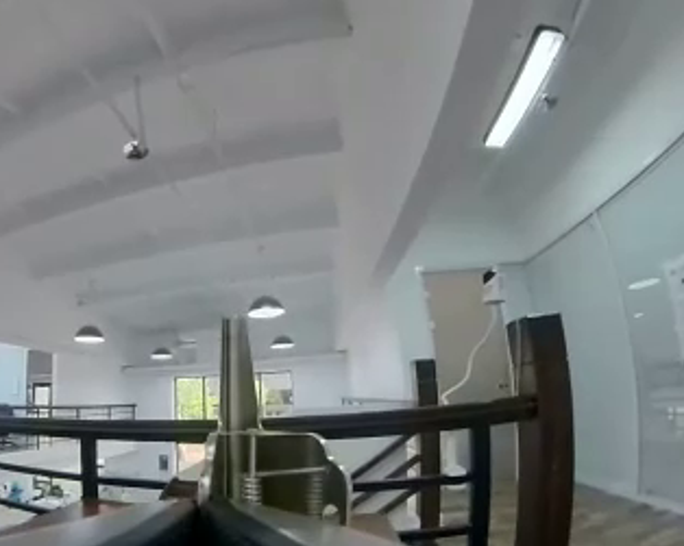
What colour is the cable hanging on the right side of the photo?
White
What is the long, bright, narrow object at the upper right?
It is a ceiling light that is switched on.
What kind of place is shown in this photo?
It is the inside of a building with a high ceiling, seen from an upper level.
How far is the point at <144, 53> away from the dark railing at pixel <384, 418>?
3.0 m
